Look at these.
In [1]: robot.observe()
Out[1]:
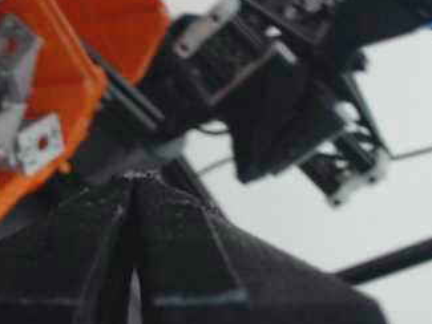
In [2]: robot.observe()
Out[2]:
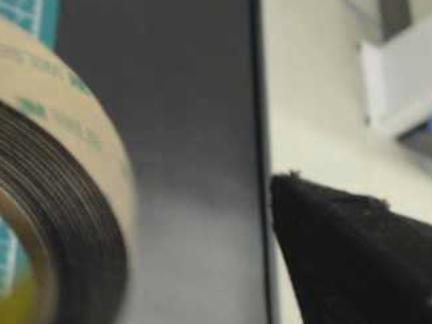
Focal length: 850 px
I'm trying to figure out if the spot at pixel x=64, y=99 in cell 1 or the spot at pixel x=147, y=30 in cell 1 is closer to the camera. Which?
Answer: The spot at pixel x=64, y=99 in cell 1.
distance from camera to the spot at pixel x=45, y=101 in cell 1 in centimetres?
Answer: 38 cm.
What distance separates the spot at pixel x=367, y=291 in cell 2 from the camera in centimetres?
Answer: 11 cm.
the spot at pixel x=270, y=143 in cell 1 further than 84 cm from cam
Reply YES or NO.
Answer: NO.
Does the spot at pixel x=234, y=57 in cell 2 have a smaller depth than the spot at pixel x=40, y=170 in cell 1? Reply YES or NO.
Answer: NO.
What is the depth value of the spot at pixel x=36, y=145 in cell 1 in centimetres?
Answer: 37 cm.
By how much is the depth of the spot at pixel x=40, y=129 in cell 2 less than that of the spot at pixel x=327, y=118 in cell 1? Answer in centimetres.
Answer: 34 cm.
